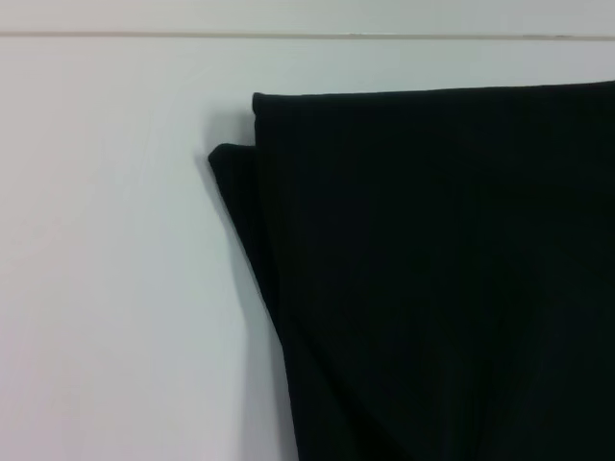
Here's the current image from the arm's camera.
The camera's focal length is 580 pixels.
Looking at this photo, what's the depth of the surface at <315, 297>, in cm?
roughly 24.0 centimetres
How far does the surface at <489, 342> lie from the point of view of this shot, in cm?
roughly 25.4 centimetres
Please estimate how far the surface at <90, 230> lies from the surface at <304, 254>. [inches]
roughly 3.4 inches
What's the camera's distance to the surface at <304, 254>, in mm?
roughly 249 millimetres
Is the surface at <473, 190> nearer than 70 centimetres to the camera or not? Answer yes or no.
yes
